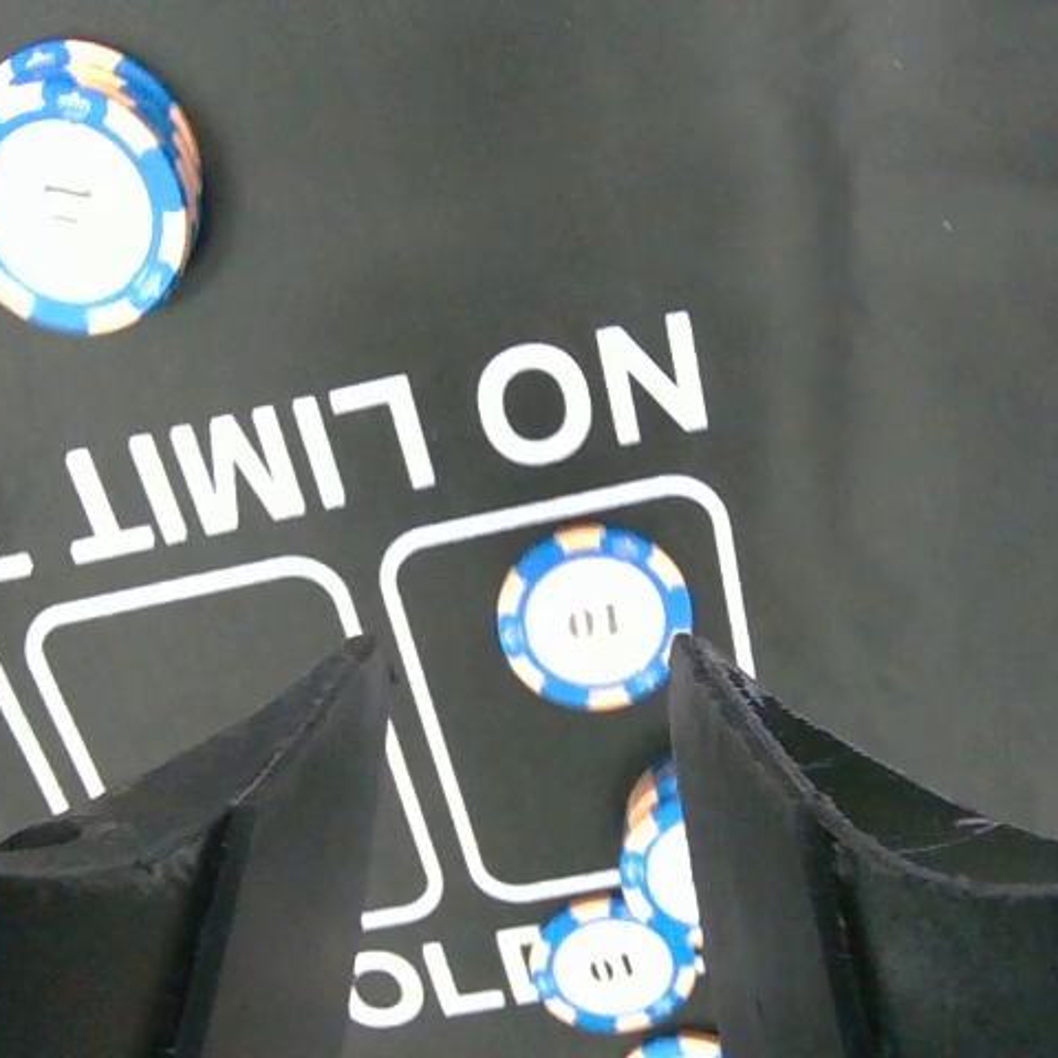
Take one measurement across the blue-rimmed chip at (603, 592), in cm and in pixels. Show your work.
Actual size: about 3.9 cm
Opposite edges: (550, 698), (632, 535)
Apparent size = sqrt((632 - 550)^2 + (698 - 535)^2) = 182 px
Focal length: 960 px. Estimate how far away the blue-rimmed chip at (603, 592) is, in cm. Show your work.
Depth = focal length * actual size / apparent size = 960 * 3.9 / 182 = 20.6 cm
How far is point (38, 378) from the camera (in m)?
0.182
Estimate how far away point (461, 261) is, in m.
0.174
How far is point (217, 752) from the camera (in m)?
0.095
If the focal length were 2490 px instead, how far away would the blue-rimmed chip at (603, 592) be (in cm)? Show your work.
Depth = focal length * actual size / apparent size = 2490 * 3.9 / 182 = 53.4 cm
